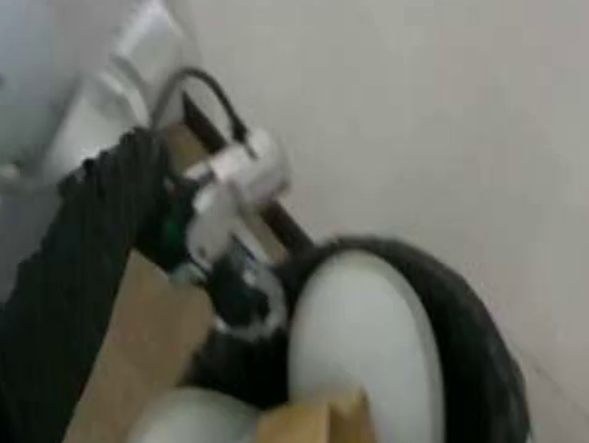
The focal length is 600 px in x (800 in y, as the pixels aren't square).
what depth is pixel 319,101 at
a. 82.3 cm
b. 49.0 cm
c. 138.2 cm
a. 82.3 cm

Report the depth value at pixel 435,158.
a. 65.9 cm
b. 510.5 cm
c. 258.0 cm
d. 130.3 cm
a. 65.9 cm

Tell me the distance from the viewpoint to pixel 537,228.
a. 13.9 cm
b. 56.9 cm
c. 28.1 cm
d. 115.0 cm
b. 56.9 cm

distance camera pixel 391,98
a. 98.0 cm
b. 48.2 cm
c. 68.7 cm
c. 68.7 cm

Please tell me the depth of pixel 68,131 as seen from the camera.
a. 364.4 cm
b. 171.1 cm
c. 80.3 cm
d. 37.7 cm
d. 37.7 cm

